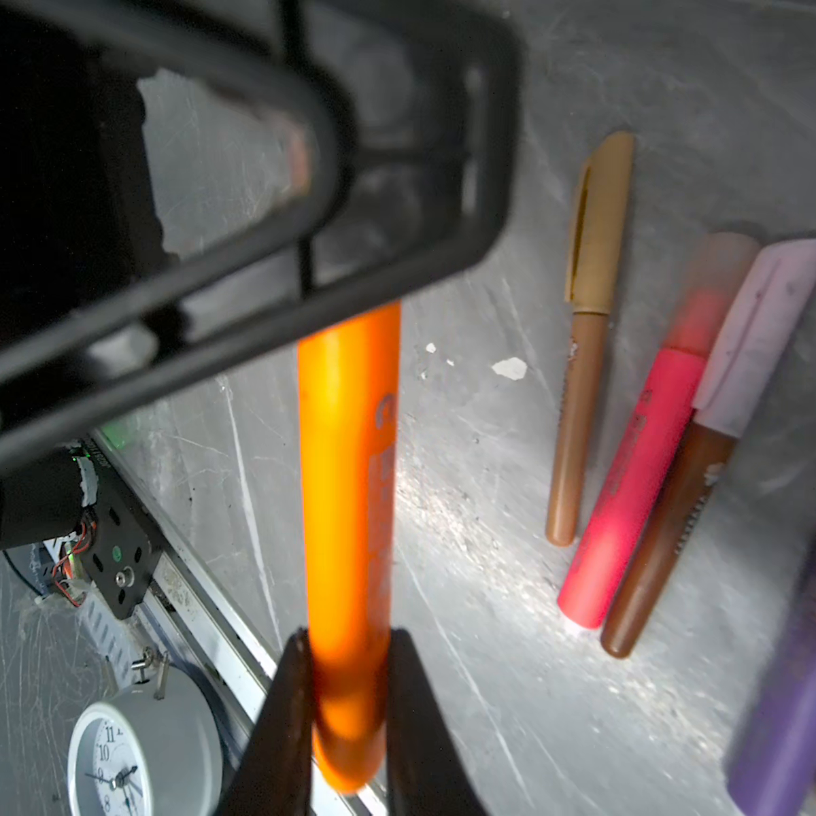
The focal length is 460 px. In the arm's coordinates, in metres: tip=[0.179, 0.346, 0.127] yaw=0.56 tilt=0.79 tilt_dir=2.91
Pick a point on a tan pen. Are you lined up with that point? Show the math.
Tan pen: pixel (607, 171)
Spot straight below the gripper: (503, 538)
Gap right in the picture ≈ 0.044 m
Gap up in the picture ≈ 0.126 m
Picture right, in the arm's axes = (cos(yaw), sin(yaw)) = (cos(0.56), sin(0.56)) = (0.847, 0.531)
Picture up, in the arm's axes = (-sin(yaw), cos(yaw)) = (-0.531, 0.847)
Move = gap right × picture right + gap up × picture up = 0.044 × (0.847, 0.531) + 0.126 × (-0.531, 0.847) = (-0.030, 0.130) m
Target = tip + move = (0.179, 0.346) + (-0.030, 0.130) = (0.149, 0.476) m
Length of the move = √((-0.030)² + 0.130²) = 0.133 m
Lined up (within 0.02 m)? 0.133 ≥ 0.02, so no
